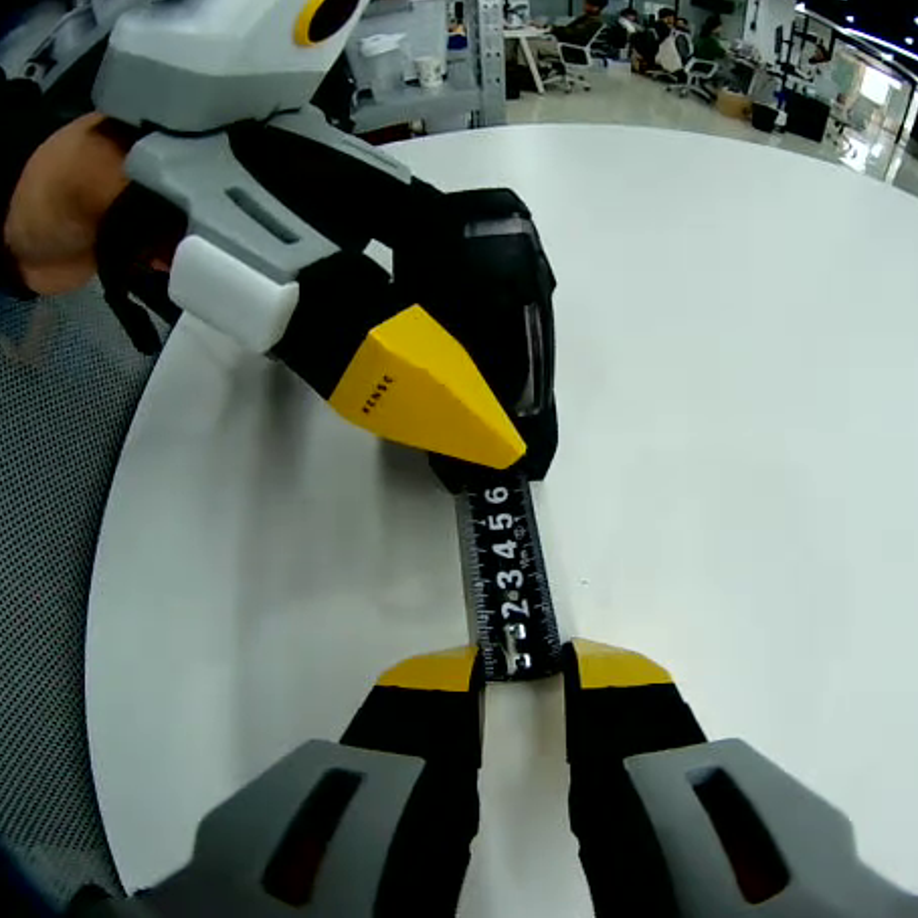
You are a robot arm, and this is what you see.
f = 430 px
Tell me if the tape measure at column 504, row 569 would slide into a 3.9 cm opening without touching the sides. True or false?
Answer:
True.
